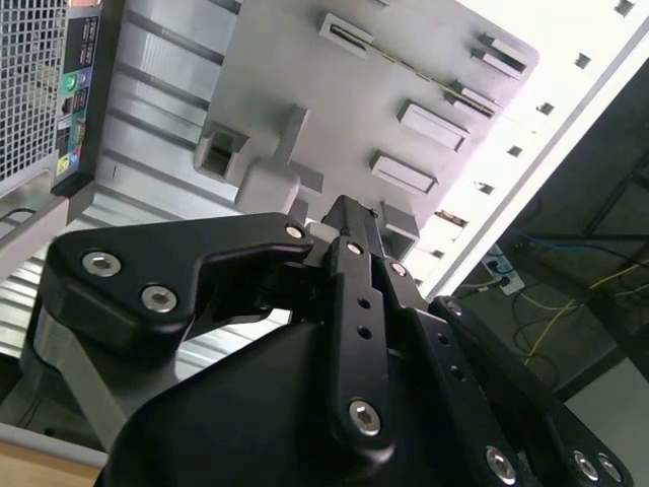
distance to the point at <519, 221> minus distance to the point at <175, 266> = 47 inches
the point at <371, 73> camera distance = 12 inches
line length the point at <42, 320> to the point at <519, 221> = 55 inches
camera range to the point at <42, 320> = 3 inches
